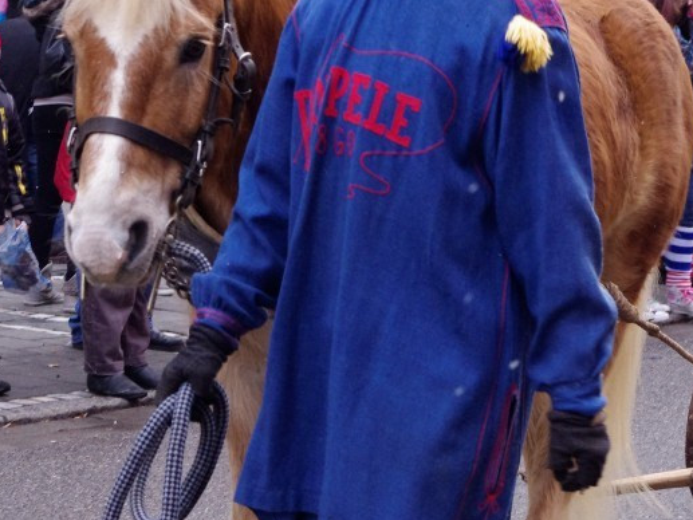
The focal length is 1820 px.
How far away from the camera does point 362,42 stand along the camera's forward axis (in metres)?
3.13

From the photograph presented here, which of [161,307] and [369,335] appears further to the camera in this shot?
[161,307]

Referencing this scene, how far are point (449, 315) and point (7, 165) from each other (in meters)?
4.76

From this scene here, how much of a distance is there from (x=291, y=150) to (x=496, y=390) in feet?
1.87

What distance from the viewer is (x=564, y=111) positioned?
311cm

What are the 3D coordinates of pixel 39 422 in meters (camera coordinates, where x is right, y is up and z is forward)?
(-1.23, -0.65, 7.34)

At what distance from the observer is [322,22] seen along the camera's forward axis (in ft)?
10.6

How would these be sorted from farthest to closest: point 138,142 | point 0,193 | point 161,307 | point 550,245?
point 161,307 → point 0,193 → point 138,142 → point 550,245

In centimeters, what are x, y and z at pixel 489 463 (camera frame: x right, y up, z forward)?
(25, -35, 312)

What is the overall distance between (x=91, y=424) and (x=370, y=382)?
4.44 m

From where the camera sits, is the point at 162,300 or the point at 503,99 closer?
the point at 503,99

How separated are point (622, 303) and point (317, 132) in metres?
1.92

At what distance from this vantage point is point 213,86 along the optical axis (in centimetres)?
376

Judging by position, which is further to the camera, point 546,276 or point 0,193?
point 0,193

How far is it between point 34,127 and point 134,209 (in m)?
4.71

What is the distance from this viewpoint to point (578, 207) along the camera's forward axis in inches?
120

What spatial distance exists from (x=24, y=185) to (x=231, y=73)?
4.05 metres

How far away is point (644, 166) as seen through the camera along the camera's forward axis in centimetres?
520

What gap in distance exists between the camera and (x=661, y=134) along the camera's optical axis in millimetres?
5221

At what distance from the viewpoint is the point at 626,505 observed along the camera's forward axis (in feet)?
20.2

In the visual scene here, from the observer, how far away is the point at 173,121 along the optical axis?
12.0ft

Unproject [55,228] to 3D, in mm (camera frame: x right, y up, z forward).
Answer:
(-1584, 172, 9930)

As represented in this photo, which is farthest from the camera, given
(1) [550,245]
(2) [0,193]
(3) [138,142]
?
(2) [0,193]
